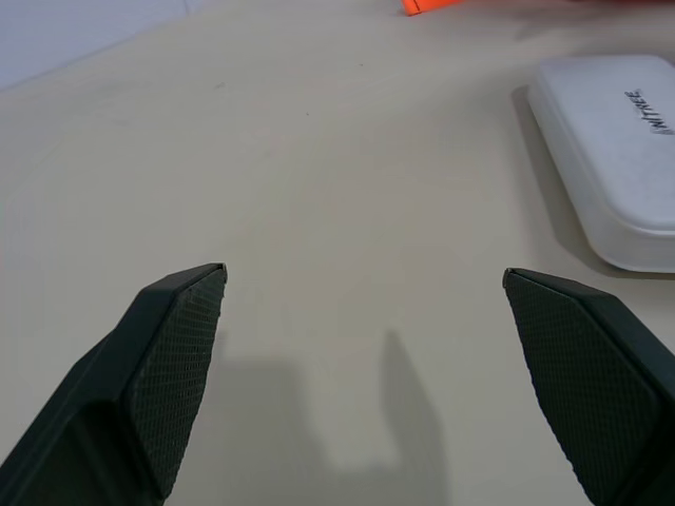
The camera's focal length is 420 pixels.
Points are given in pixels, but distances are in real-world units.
| measured distance point x=285, y=412 to point x=594, y=432 | 99 millimeters |
| distance camera to point x=666, y=241 | 152 millimeters |
| 3D dist point x=404, y=392 to point x=577, y=389 | 78 millimeters |
| 3D dist point x=182, y=300 to point x=666, y=241 | 170 millimeters |
| measured depth of point x=285, y=412 | 143 millimeters |
| lens-to-point x=577, y=389 distance | 73 millimeters |
| point x=404, y=392 distance to camera | 145 millimeters |
| point x=182, y=300 distance from lens | 75 millimeters |
